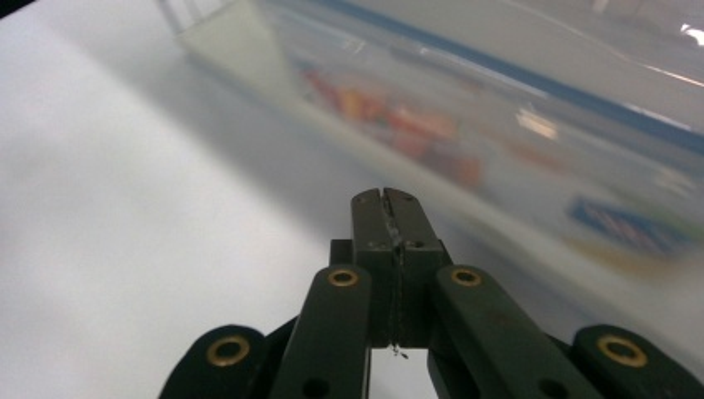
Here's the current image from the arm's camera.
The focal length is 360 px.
Prompt: How far back from the lens is pixel (32, 102)? Roughly is fine.
Response: About 24 cm

Prompt: Depth to pixel (367, 210), please. Roughly is fine.
Response: About 10 cm

Prompt: Q: distance between pixel (510, 52) and pixel (635, 321)? Roughly is fine.
Response: About 14 cm

Prompt: How far from the camera would you say pixel (367, 110) is? Roughly is fine.
Response: About 19 cm

